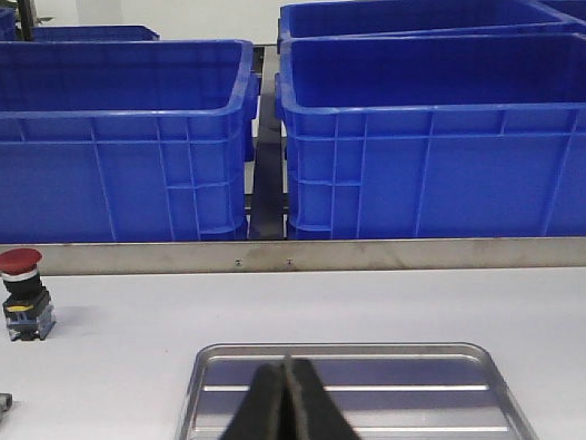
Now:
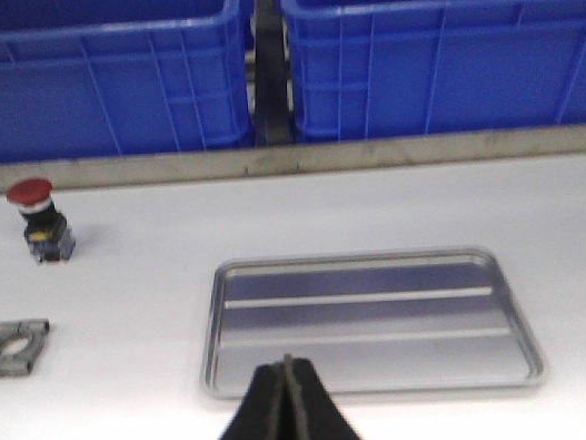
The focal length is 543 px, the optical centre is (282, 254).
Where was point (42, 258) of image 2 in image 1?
[18, 337]
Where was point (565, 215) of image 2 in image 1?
[558, 319]
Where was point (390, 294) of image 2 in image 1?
[381, 385]
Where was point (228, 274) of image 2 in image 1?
[210, 359]
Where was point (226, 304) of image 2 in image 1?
[205, 388]
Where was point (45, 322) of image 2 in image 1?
[7, 396]
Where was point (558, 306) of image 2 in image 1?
[558, 407]
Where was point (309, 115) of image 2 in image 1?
[303, 210]
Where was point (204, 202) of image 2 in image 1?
[192, 289]
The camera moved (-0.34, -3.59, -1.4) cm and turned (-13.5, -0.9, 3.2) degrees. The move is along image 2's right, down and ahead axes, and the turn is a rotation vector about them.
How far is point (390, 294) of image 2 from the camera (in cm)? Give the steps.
Match in image 1: (381, 385)
Lens distortion: small
Corrected for the turn = (381, 385) rotated by (13.5, 0.9, -3.2) degrees = (391, 249)
Disparity in y = 249 - 294 = -45 px
Pixels from centre = 249 - 254 = -5 px
Depth = (focal length * move down - pixels from centre * move ahead) / disparity = (543 * (-3.59) - (-5) * (-1.4)) / (-45) = (-1949.37 - 7) / (-45) = -1956.37 / (-45) = 43.5 cm
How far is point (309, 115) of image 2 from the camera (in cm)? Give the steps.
Match in image 1: (303, 210)
Lens distortion: small
Corrected for the turn = (303, 210) rotated by (13.5, 0.9, -3.2) degrees = (307, 75)
Disparity in y = 75 - 115 = -40 px
Pixels from centre = 75 - 254 = -179 px
Depth = (focal length * move down - pixels from centre * move ahead) / disparity = (543 * (-3.59) - (-179) * (-1.4)) / (-40) = (-1949.37 - 250.6) / (-40) = -2199.97 / (-40) = 55.0 cm
